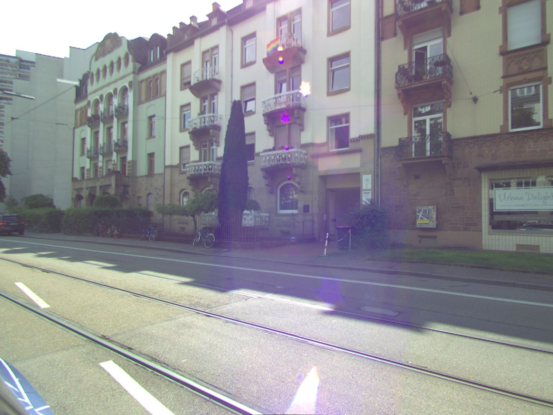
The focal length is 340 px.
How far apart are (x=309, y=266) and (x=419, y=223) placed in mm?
7506

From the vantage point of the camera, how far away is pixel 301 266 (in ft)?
38.8

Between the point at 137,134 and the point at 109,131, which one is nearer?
the point at 137,134

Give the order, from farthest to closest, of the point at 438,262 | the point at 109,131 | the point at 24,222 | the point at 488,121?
the point at 109,131
the point at 24,222
the point at 488,121
the point at 438,262

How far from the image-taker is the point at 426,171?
16.7 metres

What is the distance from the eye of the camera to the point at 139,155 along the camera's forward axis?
3378 cm

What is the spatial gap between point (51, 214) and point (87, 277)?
27337 millimetres

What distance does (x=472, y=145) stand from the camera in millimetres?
15440

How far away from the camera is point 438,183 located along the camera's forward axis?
16.3 metres

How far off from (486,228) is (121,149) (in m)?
31.9

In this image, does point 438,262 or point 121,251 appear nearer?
point 438,262

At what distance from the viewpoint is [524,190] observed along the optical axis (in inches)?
557

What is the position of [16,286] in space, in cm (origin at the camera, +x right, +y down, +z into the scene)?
(-554, 164, 756)

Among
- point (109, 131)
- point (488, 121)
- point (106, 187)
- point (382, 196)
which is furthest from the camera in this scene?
point (109, 131)

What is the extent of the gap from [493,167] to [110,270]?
1484cm

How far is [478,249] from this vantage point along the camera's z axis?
15.1m

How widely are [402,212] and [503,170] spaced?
473 centimetres

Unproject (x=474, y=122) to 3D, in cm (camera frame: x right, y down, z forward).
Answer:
(906, -376, 1546)

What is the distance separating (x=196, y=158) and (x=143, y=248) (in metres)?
11.5

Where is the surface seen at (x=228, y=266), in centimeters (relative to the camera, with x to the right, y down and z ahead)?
(-158, 188, 1145)

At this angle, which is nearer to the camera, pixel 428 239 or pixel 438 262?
pixel 438 262

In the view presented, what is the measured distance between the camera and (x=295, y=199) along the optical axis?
2213 cm

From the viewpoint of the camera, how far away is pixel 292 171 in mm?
20457
